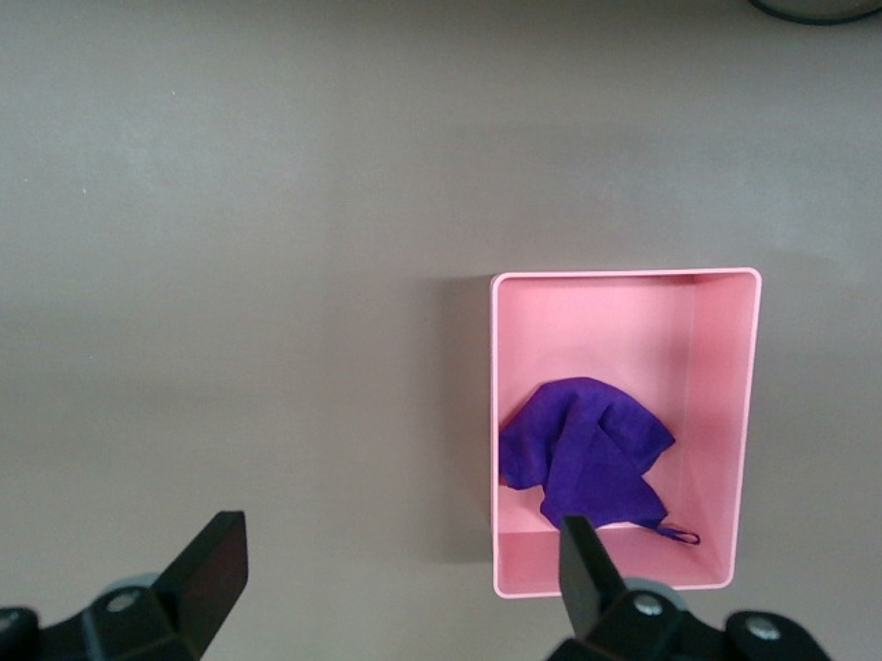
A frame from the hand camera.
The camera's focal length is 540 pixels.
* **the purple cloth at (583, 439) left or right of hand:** Right
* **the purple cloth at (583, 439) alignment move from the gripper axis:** Right by 16.3 centimetres, then down by 10.1 centimetres
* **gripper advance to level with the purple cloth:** 39.3 centimetres
